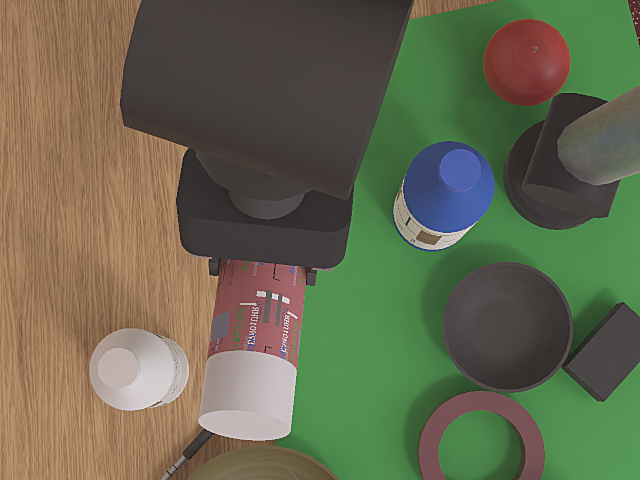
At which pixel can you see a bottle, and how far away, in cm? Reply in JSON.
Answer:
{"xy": [138, 369], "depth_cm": 85.9}

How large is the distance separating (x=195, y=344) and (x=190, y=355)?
11 mm

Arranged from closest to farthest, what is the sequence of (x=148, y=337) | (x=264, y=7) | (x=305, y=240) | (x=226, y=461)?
(x=264, y=7) → (x=305, y=240) → (x=148, y=337) → (x=226, y=461)

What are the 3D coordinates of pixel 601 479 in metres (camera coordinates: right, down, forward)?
(0.250, 0.212, 1.026)

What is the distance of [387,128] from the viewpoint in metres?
1.065

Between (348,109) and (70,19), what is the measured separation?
2.020ft

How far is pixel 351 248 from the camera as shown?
1.051 meters

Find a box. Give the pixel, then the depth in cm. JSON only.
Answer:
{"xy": [606, 353], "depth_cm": 101.4}

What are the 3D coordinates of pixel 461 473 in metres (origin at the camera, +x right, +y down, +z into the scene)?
(0.126, 0.207, 1.027)

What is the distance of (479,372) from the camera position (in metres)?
1.021

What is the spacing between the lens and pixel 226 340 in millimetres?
746

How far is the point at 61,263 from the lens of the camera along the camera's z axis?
3.449ft

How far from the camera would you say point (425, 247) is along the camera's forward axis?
40.42 inches

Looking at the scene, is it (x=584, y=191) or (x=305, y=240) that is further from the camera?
(x=584, y=191)

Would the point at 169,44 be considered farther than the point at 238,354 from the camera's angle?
No

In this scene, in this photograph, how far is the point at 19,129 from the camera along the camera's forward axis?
3.499ft

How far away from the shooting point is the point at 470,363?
40.30 inches

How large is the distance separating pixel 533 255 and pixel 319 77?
0.561 m

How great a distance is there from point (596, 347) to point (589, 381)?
0.100 ft
